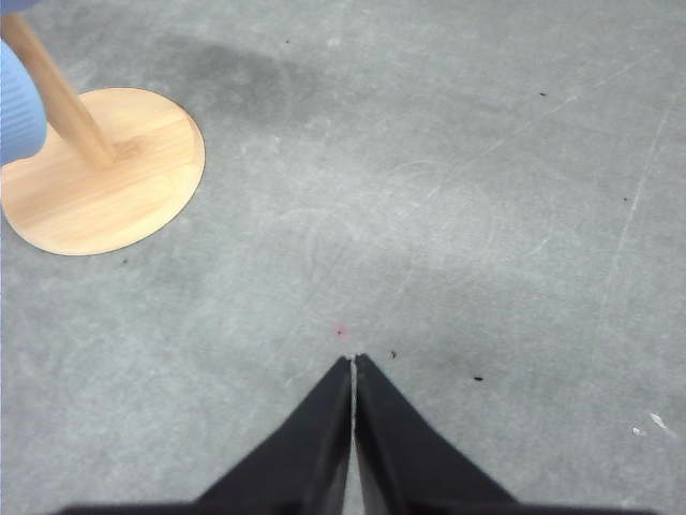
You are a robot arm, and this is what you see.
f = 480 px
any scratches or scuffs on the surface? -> Yes, there are light scratches on it.
Taking 20 cm as the threshold, is the point at [667, 70] beyond it from the camera? -> yes
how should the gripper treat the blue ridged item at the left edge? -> Grip gently, avoid knocking it
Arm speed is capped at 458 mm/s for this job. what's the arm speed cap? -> 458 mm/s
camera to the blue cup at [18, 102] distance pls
A rough figure will do. -> 23 cm
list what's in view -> A round wooden base with a post, blue items at the left edge, a grey speckled surface and a black gripper.
